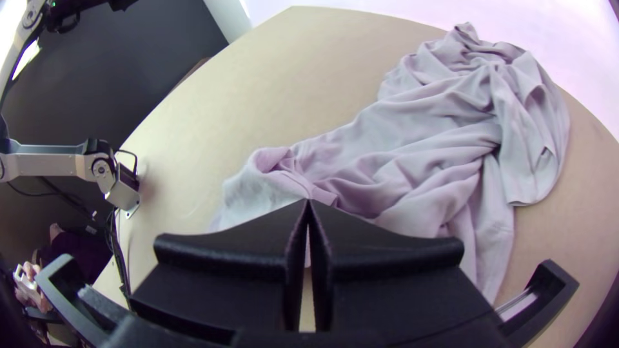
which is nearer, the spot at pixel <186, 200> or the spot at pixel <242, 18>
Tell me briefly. Looks like the spot at pixel <186, 200>.
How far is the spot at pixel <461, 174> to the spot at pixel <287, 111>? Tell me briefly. 246 millimeters
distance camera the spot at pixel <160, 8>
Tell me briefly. Close to 983 millimeters.
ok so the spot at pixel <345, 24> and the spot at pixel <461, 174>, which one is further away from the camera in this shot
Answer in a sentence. The spot at pixel <345, 24> is further away.
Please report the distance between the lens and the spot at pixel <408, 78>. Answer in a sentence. It's 258 millimeters away.
